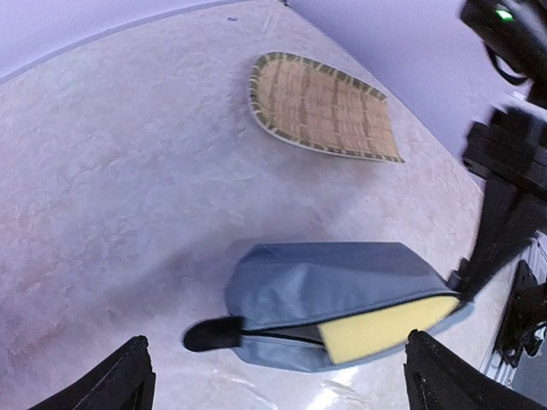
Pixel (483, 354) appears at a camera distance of 0.310 m.
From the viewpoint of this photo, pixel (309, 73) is 0.400 m away.
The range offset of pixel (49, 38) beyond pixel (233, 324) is 0.134 m.
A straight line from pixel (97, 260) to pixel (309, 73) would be 0.356 m long.
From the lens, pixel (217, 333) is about 0.165 m away.
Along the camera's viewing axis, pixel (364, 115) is 0.400 m out.
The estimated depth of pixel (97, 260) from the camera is 0.231 m.
